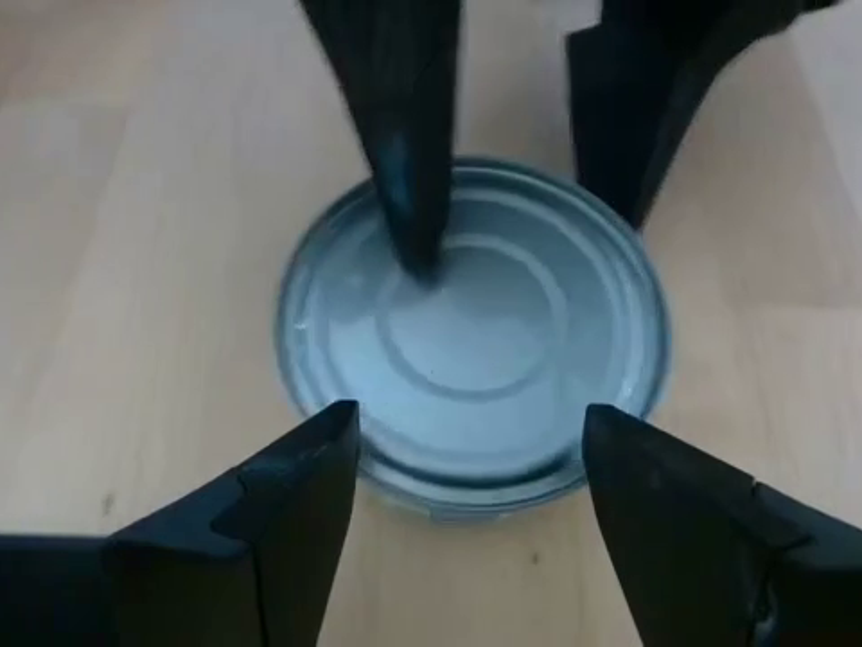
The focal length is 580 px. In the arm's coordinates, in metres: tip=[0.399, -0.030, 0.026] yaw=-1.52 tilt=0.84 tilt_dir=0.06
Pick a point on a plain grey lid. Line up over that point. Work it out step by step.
Plain grey lid: pixel (476, 342)
Spot straight below the gripper: (469, 441)
Gap right in the image ≈ 0.002 m
Gap up in the image ≈ 0.022 m
Image right, in the arm's axes = (cos(yaw), sin(yaw)) = (cos(-1.52), sin(-1.52)) = (0.051, -0.999)
Image up, in the arm's axes = (-sin(yaw), cos(yaw)) = (0.999, 0.051)
Move = gap right × image right + gap up × image up = 0.002 × (0.051, -0.999) + 0.022 × (0.999, 0.051) = (0.022, -0.001) m
Goal = tip + move = (0.399, -0.030) + (0.022, -0.001) = (0.421, -0.031) m
Distance to move = √(0.022² + (-0.001)²) = 0.022 m
Lined up before moving (within 0.02 m)? 0.022 ≥ 0.02, so no
